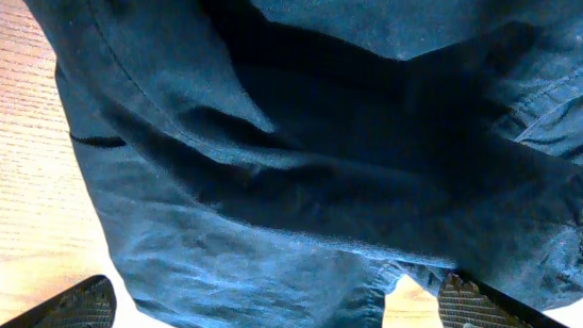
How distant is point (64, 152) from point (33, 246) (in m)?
0.089

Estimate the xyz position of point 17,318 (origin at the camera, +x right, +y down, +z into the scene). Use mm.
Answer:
(-53, 30, 64)

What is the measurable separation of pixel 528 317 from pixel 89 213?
23.1 centimetres

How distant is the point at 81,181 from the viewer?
20.0 centimetres

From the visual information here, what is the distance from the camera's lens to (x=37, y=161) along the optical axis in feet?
0.614

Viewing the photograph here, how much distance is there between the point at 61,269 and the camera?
246 millimetres

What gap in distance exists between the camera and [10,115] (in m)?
0.168

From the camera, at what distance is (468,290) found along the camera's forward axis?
8.5 cm

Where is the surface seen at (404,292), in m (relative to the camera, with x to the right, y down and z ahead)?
(0.114, 0.130, 0.351)

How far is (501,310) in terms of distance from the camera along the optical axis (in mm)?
74

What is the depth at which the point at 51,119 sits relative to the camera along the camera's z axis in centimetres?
17.4

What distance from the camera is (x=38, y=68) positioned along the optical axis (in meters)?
0.157

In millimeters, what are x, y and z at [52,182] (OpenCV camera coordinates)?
(-141, 11, 197)

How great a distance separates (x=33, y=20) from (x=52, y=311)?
136 millimetres

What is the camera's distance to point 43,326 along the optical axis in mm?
64
